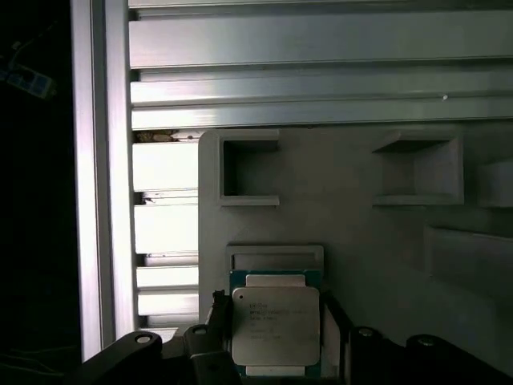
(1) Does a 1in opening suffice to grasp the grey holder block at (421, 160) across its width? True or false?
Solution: false
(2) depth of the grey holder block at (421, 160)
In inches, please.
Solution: roughly 7.4in
